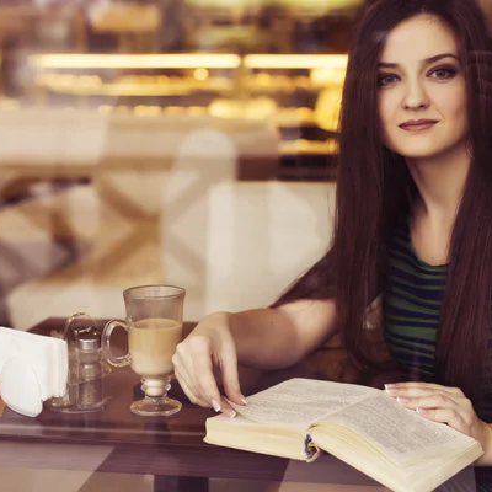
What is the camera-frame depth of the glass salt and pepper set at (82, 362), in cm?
180.9
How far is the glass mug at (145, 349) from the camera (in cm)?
178.9
